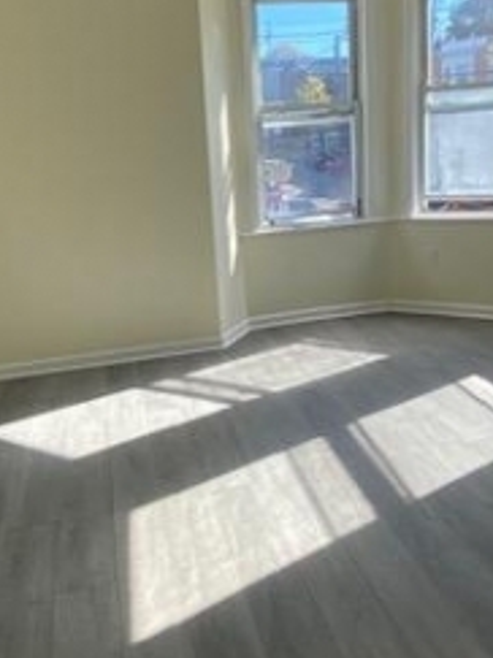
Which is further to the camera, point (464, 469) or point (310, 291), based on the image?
point (310, 291)

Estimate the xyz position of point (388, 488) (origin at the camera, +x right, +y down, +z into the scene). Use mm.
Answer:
(549, 599, 2681)

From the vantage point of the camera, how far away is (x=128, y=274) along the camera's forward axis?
4.13m

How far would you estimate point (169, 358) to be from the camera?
425 centimetres

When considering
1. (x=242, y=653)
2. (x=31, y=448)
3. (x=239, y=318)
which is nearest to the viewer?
(x=242, y=653)

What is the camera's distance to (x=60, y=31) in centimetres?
367

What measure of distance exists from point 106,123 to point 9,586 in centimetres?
251

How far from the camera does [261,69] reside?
4.36 meters

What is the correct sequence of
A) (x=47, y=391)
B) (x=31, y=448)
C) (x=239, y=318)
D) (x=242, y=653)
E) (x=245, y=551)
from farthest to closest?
(x=239, y=318), (x=47, y=391), (x=31, y=448), (x=245, y=551), (x=242, y=653)

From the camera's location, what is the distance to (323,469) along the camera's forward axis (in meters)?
2.86

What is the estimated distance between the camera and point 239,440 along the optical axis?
10.4ft

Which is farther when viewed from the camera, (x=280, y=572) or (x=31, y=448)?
(x=31, y=448)

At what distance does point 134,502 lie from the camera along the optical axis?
2729 millimetres

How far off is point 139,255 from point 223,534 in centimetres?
207

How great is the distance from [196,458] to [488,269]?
101 inches

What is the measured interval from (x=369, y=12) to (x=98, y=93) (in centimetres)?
187

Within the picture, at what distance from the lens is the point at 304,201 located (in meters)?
4.70

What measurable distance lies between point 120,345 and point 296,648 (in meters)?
2.58

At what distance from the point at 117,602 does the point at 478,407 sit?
1.91 meters

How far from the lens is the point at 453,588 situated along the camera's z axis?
2116 mm

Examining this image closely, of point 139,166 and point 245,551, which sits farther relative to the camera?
point 139,166

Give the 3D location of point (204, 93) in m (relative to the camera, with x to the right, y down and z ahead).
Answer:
(-0.24, -1.37, 3.92)

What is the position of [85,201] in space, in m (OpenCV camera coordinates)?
(-0.91, -0.74, 3.96)
